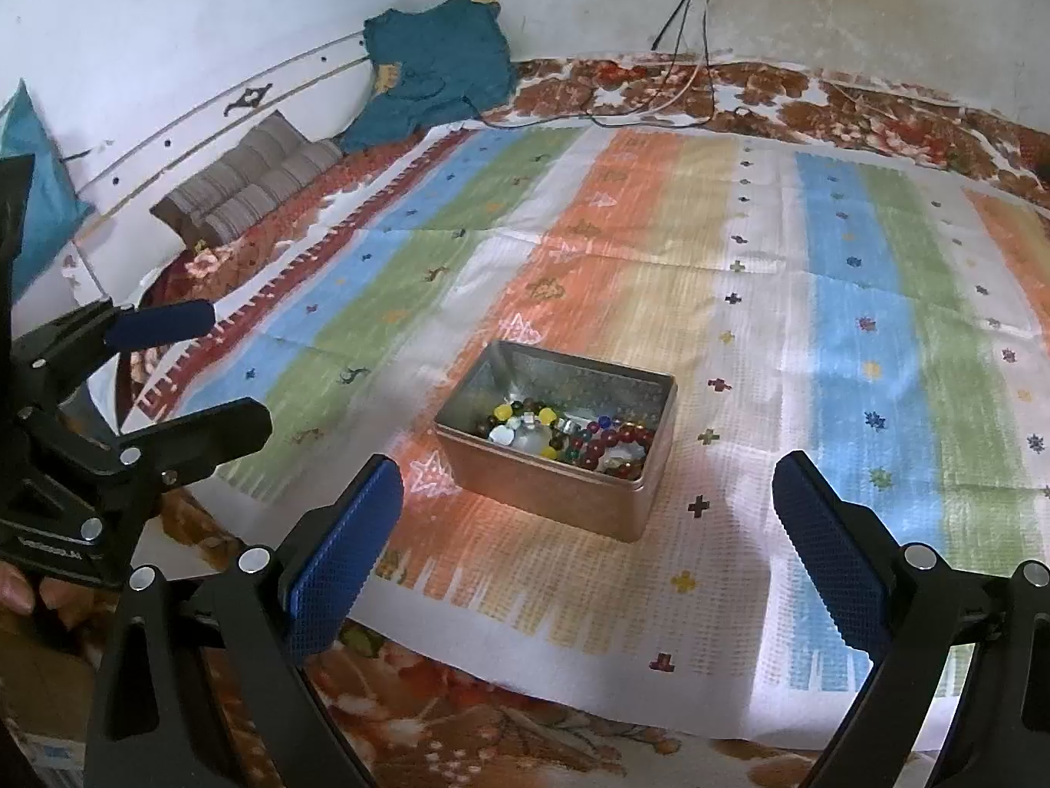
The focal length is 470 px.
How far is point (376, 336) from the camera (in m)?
0.444
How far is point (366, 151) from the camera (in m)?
0.866
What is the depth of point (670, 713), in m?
0.182
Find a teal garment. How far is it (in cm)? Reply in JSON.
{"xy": [453, 55], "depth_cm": 100.1}
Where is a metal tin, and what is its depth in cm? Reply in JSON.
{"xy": [607, 505], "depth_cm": 26.2}
